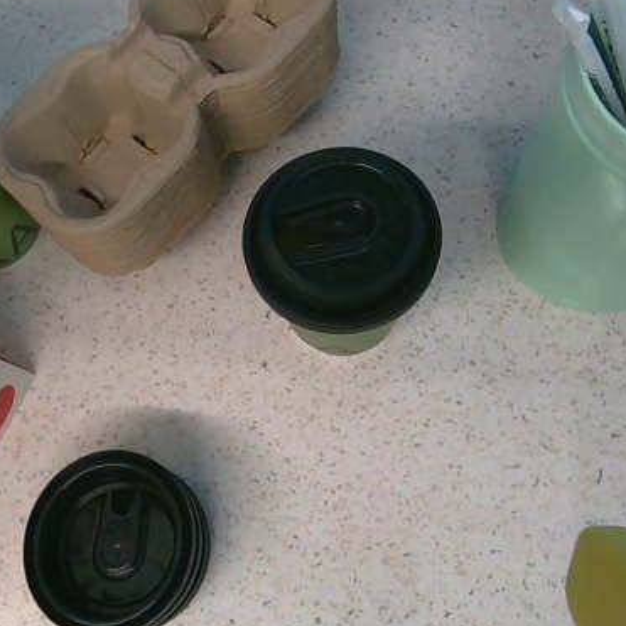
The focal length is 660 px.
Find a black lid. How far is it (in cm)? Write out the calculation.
Location: (345, 250)
Endpoints: (273, 310), (412, 172)
Size in the image = sqrt((412 - 273)^2 + (310 - 172)^2) = 196 px
Actual size ≈ 8.8 cm
Distance = focal length * actual size / size in the image = 660 * 8.8 / 196 = 29.6 cm
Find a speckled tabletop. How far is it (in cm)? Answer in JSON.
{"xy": [447, 463], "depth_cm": 36.5}
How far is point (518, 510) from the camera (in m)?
0.352
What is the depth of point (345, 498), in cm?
36.9
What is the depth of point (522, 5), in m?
0.446
